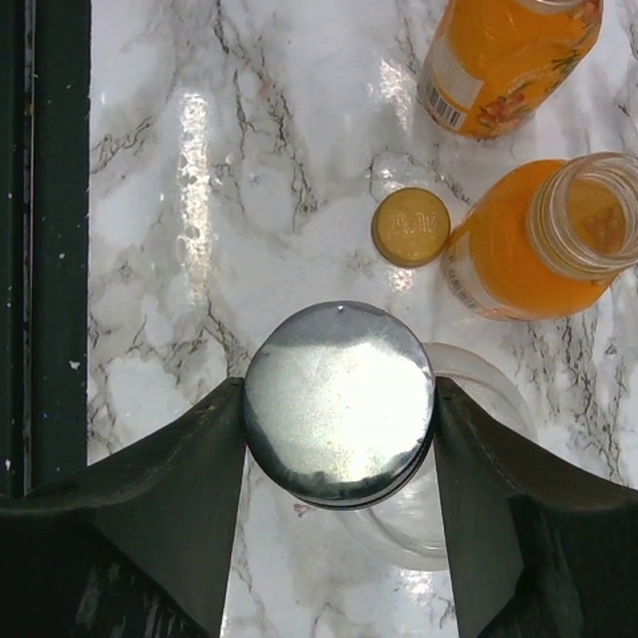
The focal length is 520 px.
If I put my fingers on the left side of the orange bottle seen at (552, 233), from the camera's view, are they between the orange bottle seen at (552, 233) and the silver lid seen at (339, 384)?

Yes.

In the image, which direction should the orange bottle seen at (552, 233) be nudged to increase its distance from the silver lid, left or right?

Right.

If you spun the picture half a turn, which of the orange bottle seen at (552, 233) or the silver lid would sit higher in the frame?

The silver lid.

